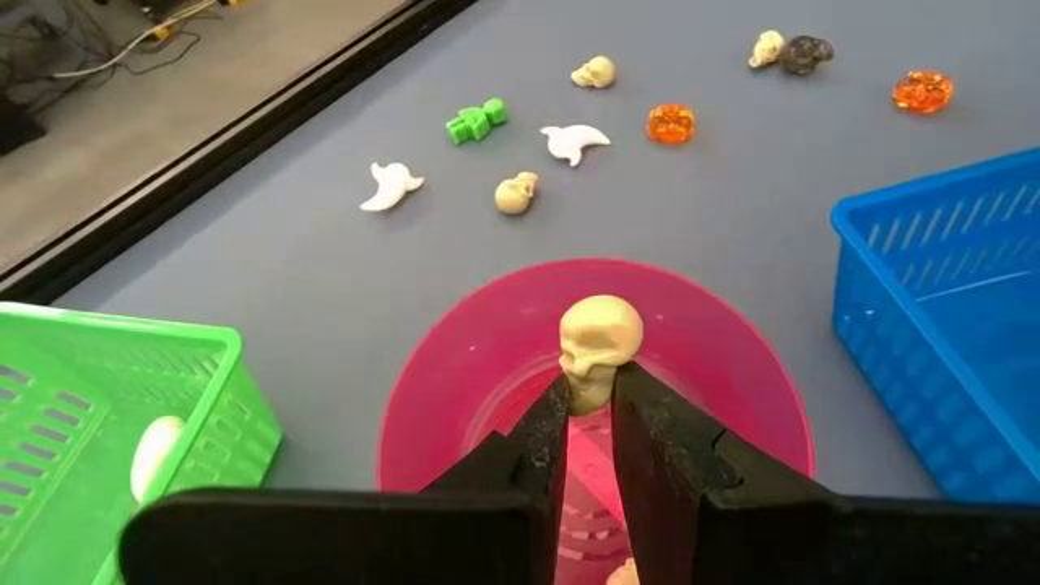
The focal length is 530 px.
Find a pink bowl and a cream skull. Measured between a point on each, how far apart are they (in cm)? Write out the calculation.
Pink bowl: at (481, 366), depth ~ 18.9 cm
Cream skull: at (602, 324), depth ~ 9.9 cm
Gap across the image ~ 3.6 cm
Depth gap = 18.9 - 9.9 = 9.0 cm
Total distance = sqrt(gap across the image**2 + depth gap**2) = sqrt(3.6**2 + 9.0**2) = 9.7 cm
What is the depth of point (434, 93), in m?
0.33
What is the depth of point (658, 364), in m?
0.19
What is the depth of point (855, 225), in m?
0.17
